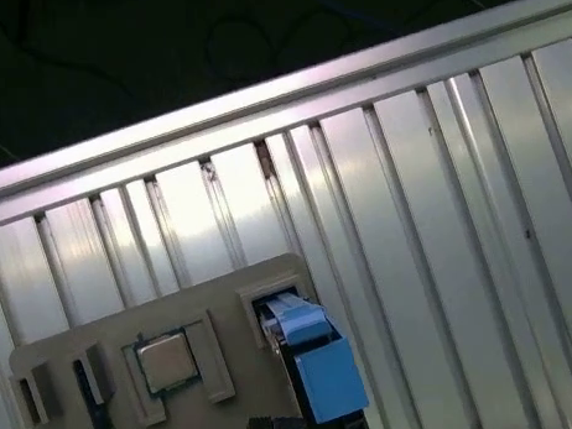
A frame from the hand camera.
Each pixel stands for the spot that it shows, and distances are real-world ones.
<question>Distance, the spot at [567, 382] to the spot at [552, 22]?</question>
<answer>Roughly 25.5 cm</answer>
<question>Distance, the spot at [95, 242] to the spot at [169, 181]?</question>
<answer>Roughly 6.6 cm</answer>
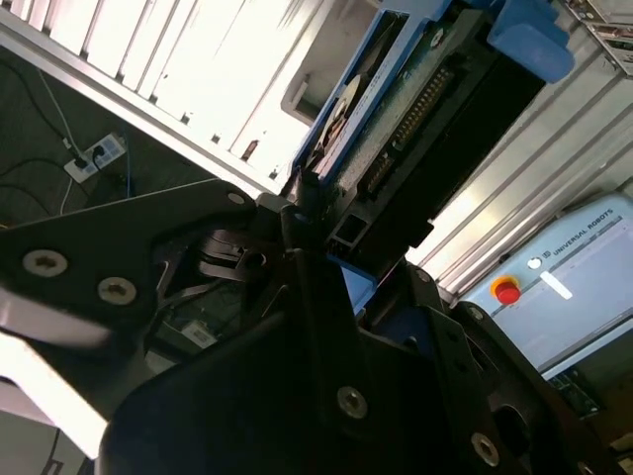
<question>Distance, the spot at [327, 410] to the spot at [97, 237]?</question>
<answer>Roughly 5.4 cm</answer>
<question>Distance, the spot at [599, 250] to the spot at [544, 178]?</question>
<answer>Roughly 11.8 cm</answer>
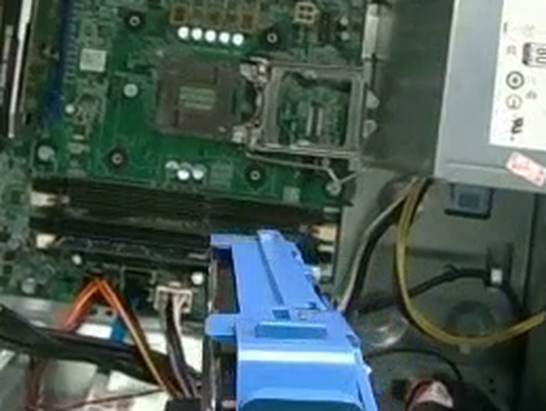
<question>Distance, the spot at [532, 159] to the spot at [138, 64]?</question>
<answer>Roughly 21.8 cm</answer>
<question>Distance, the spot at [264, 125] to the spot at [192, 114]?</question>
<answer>Roughly 3.9 cm</answer>
